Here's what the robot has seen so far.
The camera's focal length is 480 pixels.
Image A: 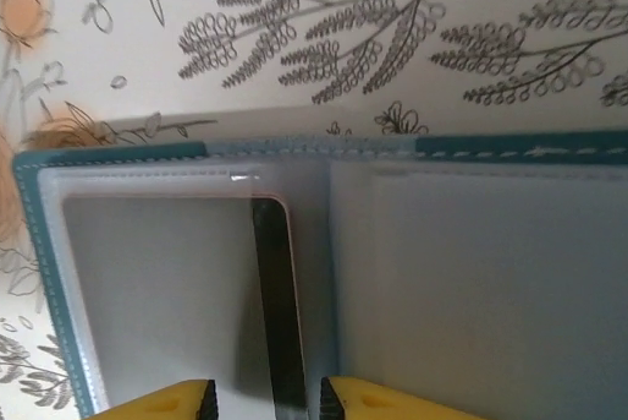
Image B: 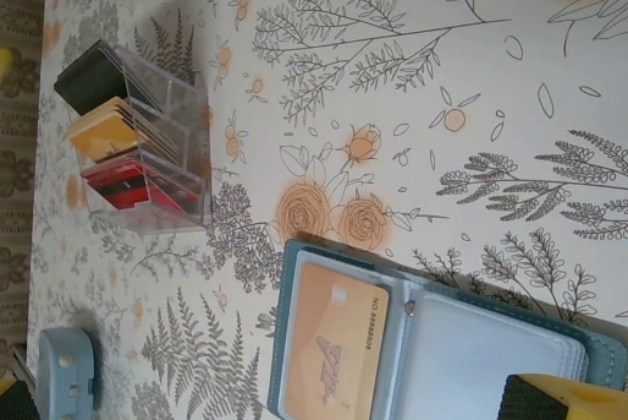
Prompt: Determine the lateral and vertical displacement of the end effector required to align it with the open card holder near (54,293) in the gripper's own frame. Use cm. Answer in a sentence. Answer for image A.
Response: I'd say 5.5 centimeters left and 0.2 centimeters up.

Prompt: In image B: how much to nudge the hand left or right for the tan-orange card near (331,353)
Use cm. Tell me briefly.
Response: Estimate: 3.3 centimeters right.

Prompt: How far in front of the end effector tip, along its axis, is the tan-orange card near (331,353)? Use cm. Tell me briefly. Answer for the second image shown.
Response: Roughly 11.6 centimeters ahead of the tips.

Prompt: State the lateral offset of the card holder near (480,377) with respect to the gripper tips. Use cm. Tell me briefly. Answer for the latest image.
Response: Something like 8.2 centimeters right.

